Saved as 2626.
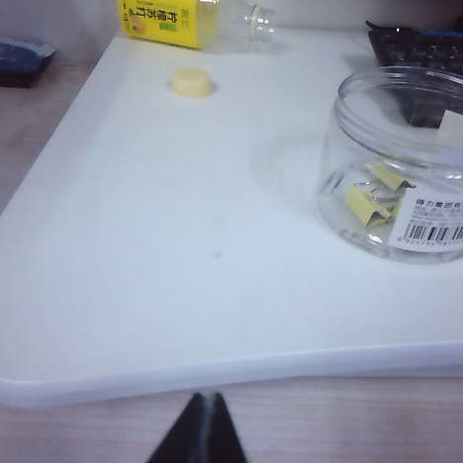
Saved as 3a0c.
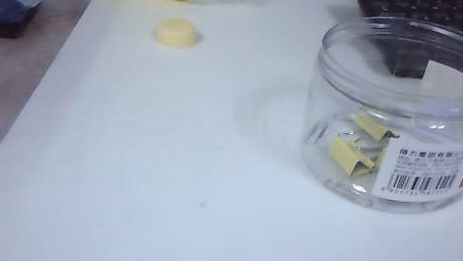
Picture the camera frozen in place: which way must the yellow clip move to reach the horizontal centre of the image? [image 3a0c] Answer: Left
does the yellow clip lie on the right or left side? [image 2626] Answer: Right
